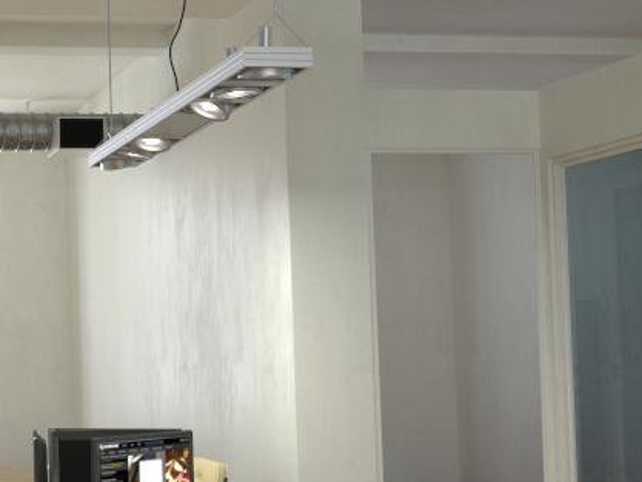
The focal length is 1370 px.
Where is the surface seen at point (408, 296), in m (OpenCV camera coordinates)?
(1.00, 0.67, 16.94)

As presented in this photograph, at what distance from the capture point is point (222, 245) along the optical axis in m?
10.3

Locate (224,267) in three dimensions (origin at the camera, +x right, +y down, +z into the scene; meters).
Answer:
(-0.72, 0.19, 10.26)

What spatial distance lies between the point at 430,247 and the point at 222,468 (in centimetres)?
856

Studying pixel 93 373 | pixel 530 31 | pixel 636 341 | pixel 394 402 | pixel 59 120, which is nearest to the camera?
pixel 636 341

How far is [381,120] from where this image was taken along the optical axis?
30.6ft

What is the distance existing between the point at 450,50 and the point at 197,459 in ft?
16.8

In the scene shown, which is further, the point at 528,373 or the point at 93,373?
the point at 528,373

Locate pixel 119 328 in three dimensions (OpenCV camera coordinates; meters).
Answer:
(-1.95, 0.85, 13.28)

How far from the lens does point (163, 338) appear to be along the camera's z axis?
1179 cm

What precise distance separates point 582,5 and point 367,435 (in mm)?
4522

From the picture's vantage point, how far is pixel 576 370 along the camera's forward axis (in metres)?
9.47

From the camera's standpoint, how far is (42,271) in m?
15.3

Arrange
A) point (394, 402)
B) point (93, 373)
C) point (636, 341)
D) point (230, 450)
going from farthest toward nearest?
1. point (394, 402)
2. point (93, 373)
3. point (230, 450)
4. point (636, 341)

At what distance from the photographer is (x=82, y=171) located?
1480cm

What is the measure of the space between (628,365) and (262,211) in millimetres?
2493

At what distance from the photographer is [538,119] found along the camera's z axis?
9.75 m

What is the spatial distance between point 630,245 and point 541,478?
271 inches

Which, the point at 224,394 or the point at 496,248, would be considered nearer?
the point at 224,394

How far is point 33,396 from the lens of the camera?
1513 cm

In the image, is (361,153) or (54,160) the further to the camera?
(54,160)

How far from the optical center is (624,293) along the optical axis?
9.00 metres

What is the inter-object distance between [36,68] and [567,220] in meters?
5.49
